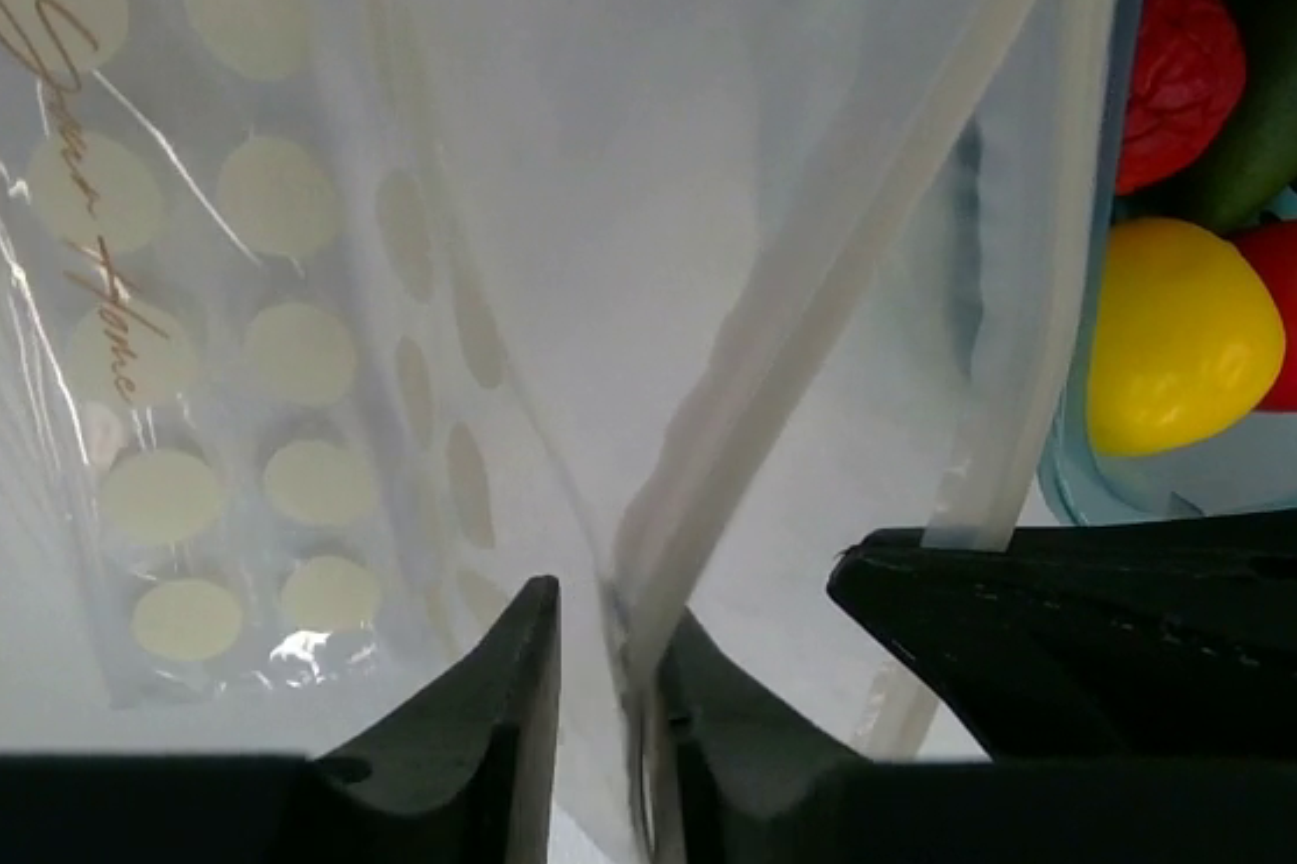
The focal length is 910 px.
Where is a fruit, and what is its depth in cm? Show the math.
Pixel: (1188, 341)
Endpoints: (1176, 446), (1203, 231)
Apparent span = √((1203 − 1176)² + (446 − 231)²) = 217 px
True span ≈ 6.9 cm
Depth = focal length × true span ÷ apparent span = 910 × 6.9 ÷ 217 = 28.9 cm
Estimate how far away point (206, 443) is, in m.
0.258
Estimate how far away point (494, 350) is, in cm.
27.6
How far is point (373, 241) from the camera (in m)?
0.251
